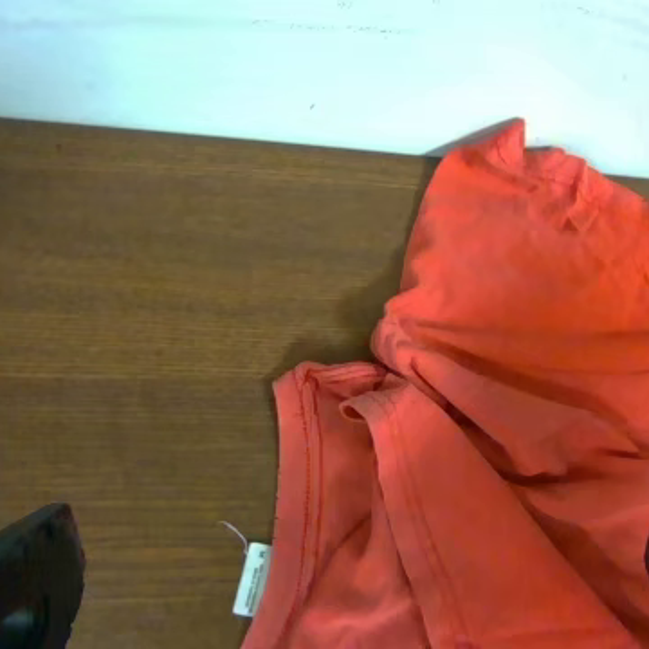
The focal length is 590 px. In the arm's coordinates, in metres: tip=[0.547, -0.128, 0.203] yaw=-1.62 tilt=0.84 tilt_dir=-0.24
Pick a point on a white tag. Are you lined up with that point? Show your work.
White tag: at (249, 581)
Going straight down, the gripper lands at: (279, 543)
Error right in the picture ≈ -0.012 m
Error up in the picture ≈ -0.017 m
Picture right, in the arm's axes = (cos(yaw), sin(yaw)) = (cos(-1.62), sin(-1.62)) = (-0.049, -0.999)
Picture up, in the arm's axes = (-sin(yaw), cos(yaw)) = (0.999, -0.049)
Move = error right × picture right + error up × picture up = -0.012 × (-0.049, -0.999) + (-0.017) × (0.999, -0.049) = (-0.016, 0.013) m
Target = tip + move = (0.547, -0.128) + (-0.016, 0.013) = (0.531, -0.115) m
Length of the move = √((-0.016)² + 0.013²) = 0.021 m
Lined up (within 0.02 m)? 0.021 ≥ 0.02, so no
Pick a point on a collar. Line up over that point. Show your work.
Collar: at (557, 181)
Going straight down, the gripper lands at: (279, 543)
Error right in the picture ≈ 0.159 m
Error up in the picture ≈ 0.215 m
Picture right, in the arm's axes = (cos(yaw), sin(yaw)) = (cos(-1.62), sin(-1.62)) = (-0.049, -0.999)
Picture up, in the arm's axes = (-sin(yaw), cos(yaw)) = (0.999, -0.049)
Move = error right × picture right + error up × picture up = 0.159 × (-0.049, -0.999) + 0.215 × (0.999, -0.049) = (0.207, -0.169) m
Target = tip + move = (0.547, -0.128) + (0.207, -0.169) = (0.754, -0.297) m
Length of the move = √(0.207² + (-0.169)²) = 0.267 m
Lined up already (within 0.02 m)? 0.267 ≥ 0.02, so no
